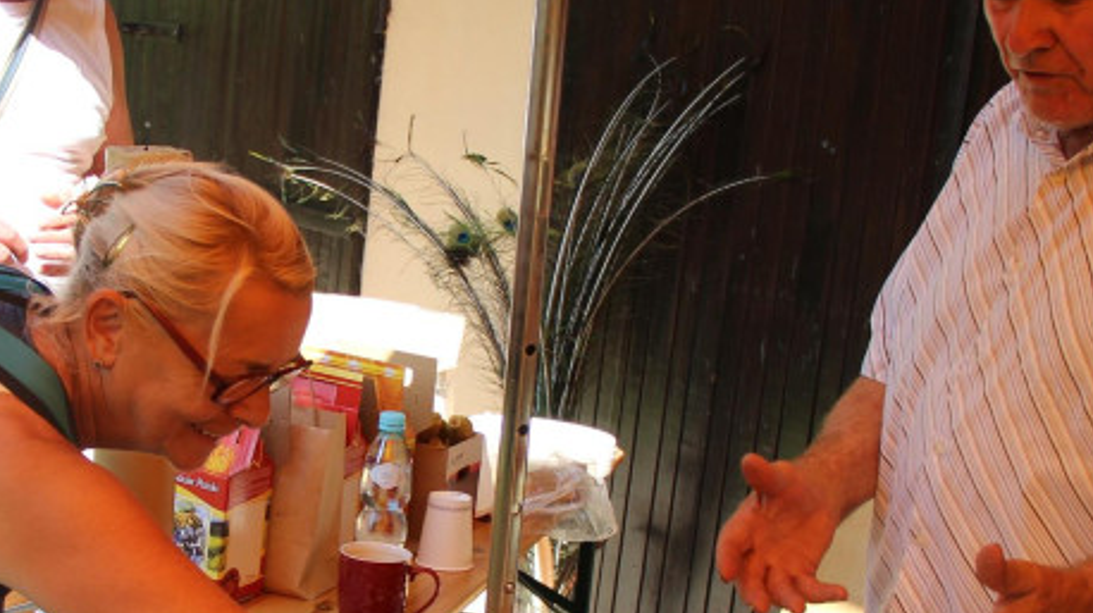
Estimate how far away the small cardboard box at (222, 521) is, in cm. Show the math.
Opposite edges: (243, 470), (243, 602)
Real span ≈ 20.9 cm
Span in the image = 602 - 470 = 132 px
Focal length ≈ 1730 px
Depth = focal length × real span / span in the image = 1730 × 20.9 / 132 = 273.9 cm
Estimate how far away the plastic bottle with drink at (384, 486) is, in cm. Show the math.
Opposite edges: (389, 410), (379, 544)
Real span ≈ 23.5 cm
Span in the image = √((389 - 379)² + (544 - 410)²) = 134 px
Depth = focal length × real span / span in the image = 1730 × 23.5 / 134 = 303.4 cm
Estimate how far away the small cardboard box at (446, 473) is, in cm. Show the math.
Opposite edges: (425, 430), (415, 542)
Real span ≈ 20.8 cm
Span in the image = √((425 - 415)² + (542 - 430)²) = 112 px
Depth = focal length × real span / span in the image = 1730 × 20.8 / 112 = 321.3 cm
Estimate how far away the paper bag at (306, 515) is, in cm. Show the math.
Opposite edges: (308, 407), (304, 600)
Real span ≈ 31.6 cm
Span in the image = √((308 - 304)² + (600 - 407)²) = 193 px
Depth = focal length × real span / span in the image = 1730 × 31.6 / 193 = 283.3 cm
